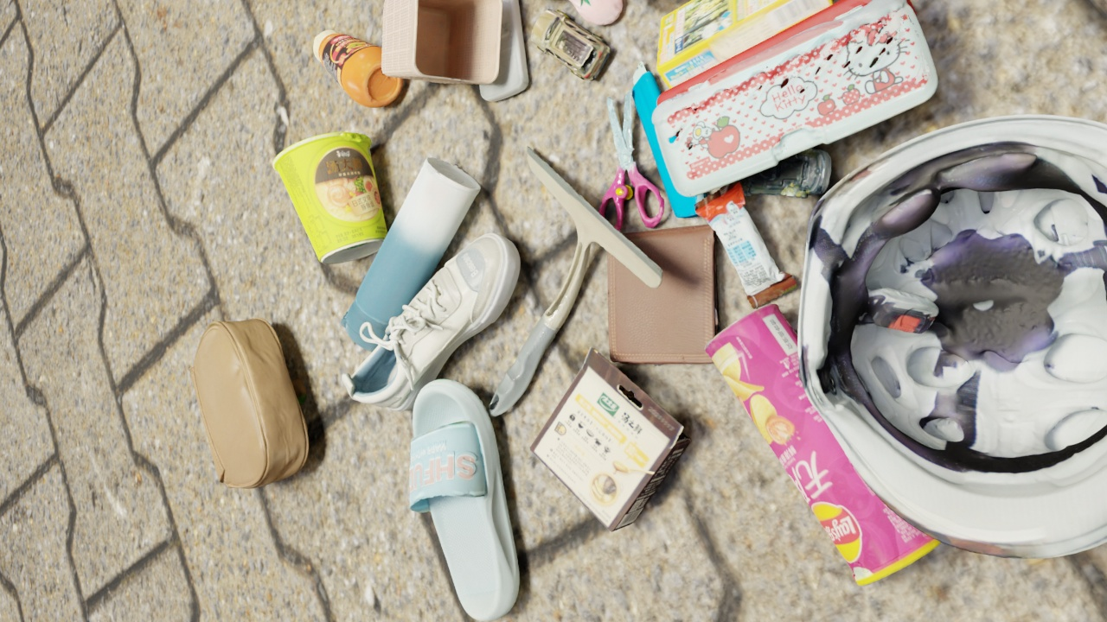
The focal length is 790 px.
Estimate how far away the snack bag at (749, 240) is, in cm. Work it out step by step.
Edge pixels: (717, 194), (777, 298)
Real size across the view ≈ 10.0 cm
Size in pixels = √((777 - 717)² + (298 - 194)²) = 120 px
Distance from the camera = focal length · real size / size in pixels = 790 · 10.0 / 120 = 65.8 cm
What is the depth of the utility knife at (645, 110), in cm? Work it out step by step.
Edge pixels: (638, 67), (686, 217)
Real size across the view ≈ 14.1 cm
Size in pixels = √((686 - 638)² + (217 - 67)²) = 157 px
Distance from the camera = focal length · real size / size in pixels = 790 · 14.1 / 157 = 70.9 cm
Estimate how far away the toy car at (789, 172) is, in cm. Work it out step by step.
Edge pixels: (741, 184), (832, 168)
Real size across the view ≈ 7.5 cm
Size in pixels = √((832 - 741)² + (184 - 168)²) = 92 px
Distance from the camera = focal length · real size / size in pixels = 790 · 7.5 / 92 = 64.4 cm
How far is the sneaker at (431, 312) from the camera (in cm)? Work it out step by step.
Edge pixels: (510, 240), (353, 400)
Real size across the view ≈ 22.9 cm
Size in pixels = √((510 - 353)² + (400 - 240)²) = 224 px
Distance from the camera = focal length · real size / size in pixels = 790 · 22.9 / 224 = 80.8 cm
